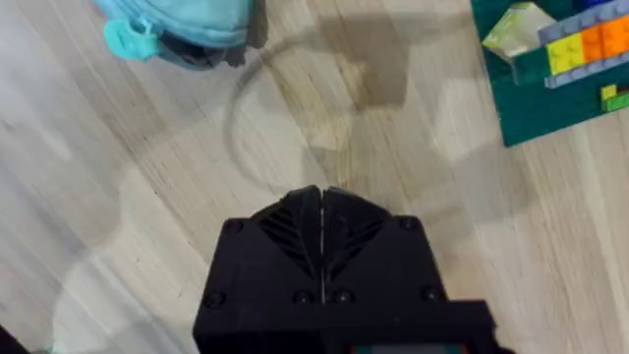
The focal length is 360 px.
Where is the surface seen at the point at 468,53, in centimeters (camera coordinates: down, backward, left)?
(-8.2, -24.9, -10.4)

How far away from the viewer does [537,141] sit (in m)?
0.27

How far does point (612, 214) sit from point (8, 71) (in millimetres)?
484

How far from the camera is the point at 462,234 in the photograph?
30.5 centimetres

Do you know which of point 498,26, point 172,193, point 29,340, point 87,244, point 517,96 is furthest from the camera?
point 29,340

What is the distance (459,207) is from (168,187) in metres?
0.24

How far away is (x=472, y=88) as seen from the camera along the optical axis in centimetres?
25.8

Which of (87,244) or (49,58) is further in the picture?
(87,244)

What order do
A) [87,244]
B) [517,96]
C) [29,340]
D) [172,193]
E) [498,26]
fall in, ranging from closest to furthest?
[498,26] → [517,96] → [172,193] → [87,244] → [29,340]

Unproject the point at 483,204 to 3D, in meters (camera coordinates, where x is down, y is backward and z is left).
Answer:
(0.026, -0.293, -0.134)

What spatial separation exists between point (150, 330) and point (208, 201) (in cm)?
17.0

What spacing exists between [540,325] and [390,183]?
20.9 centimetres

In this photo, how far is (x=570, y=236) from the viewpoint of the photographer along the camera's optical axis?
0.30 metres

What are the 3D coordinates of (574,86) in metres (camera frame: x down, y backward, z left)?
(-0.060, -0.250, -0.178)

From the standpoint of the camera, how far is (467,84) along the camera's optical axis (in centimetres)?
25.7

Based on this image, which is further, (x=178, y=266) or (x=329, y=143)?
(x=178, y=266)

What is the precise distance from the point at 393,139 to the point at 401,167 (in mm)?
25

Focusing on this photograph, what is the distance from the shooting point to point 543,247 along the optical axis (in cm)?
30.5

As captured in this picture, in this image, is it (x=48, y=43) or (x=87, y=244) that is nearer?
(x=48, y=43)

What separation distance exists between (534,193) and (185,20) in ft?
0.91

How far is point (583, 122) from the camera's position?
26.3cm

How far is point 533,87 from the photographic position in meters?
0.25

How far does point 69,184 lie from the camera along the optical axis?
0.30 m
